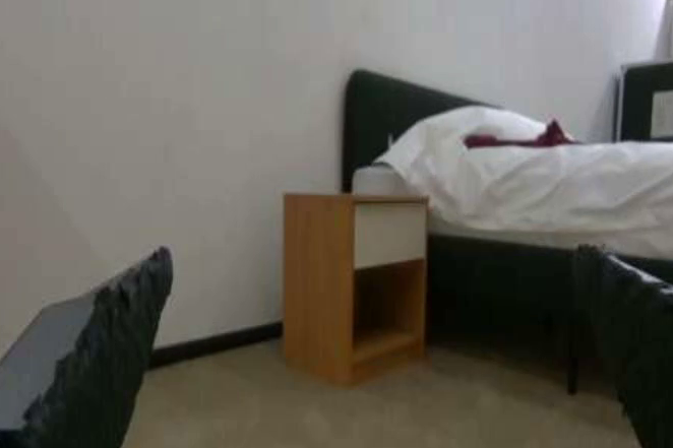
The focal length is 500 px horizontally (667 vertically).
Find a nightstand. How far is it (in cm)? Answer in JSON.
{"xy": [353, 246], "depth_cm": 147.2}
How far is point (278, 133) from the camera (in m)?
1.912
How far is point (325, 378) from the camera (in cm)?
158.2
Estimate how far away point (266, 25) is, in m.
1.832
